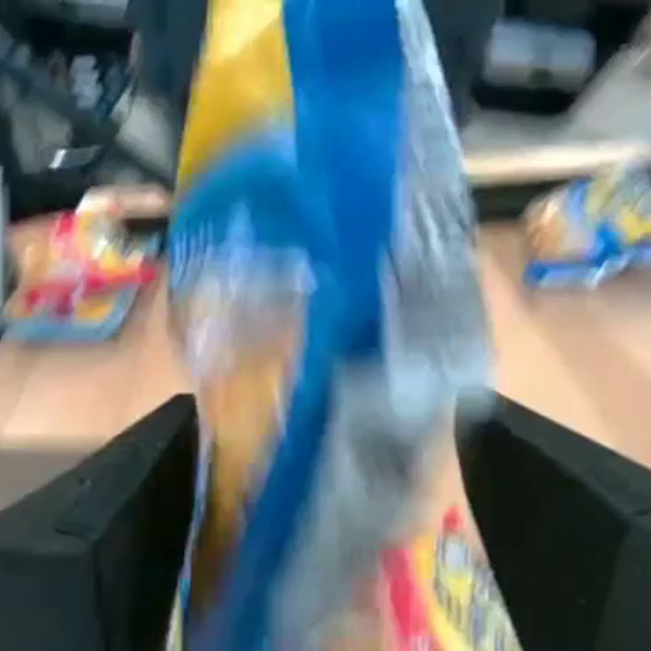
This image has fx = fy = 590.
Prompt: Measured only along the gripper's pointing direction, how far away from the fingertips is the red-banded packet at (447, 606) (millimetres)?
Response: about 115 mm

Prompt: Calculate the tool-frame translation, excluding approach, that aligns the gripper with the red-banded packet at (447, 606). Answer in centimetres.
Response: right: 7.6 cm, down: 16.5 cm

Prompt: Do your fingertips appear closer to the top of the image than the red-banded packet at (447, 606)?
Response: yes

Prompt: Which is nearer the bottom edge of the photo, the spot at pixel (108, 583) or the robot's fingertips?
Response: the spot at pixel (108, 583)

